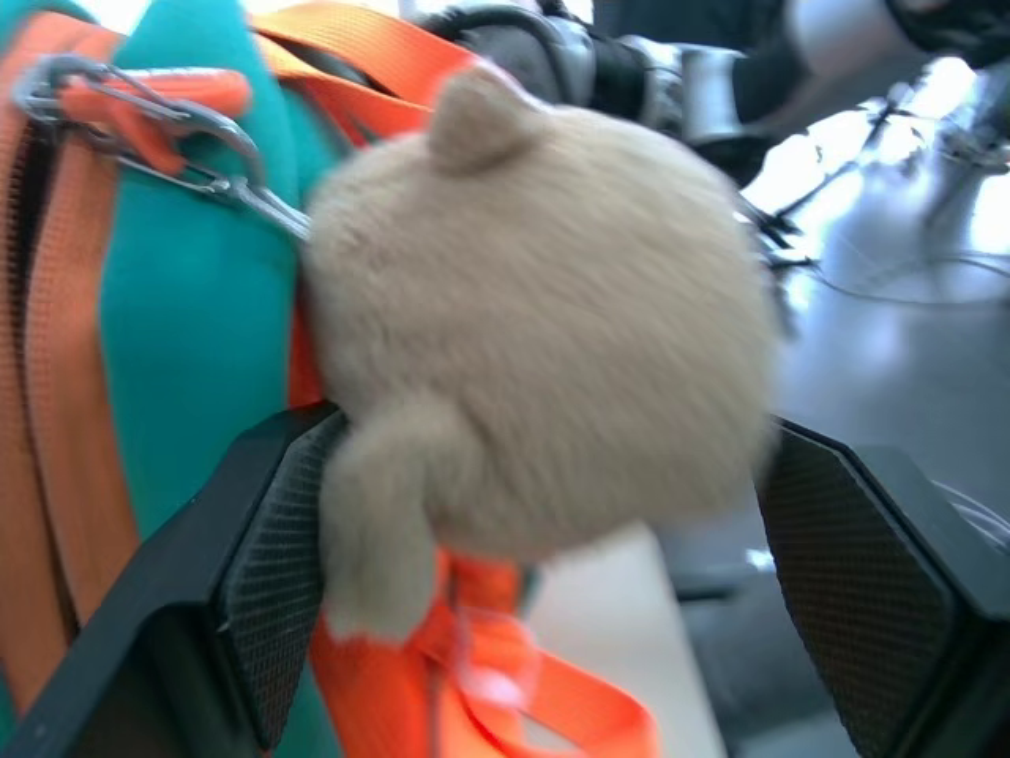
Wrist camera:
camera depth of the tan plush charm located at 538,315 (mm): 85
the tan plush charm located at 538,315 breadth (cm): 6.6
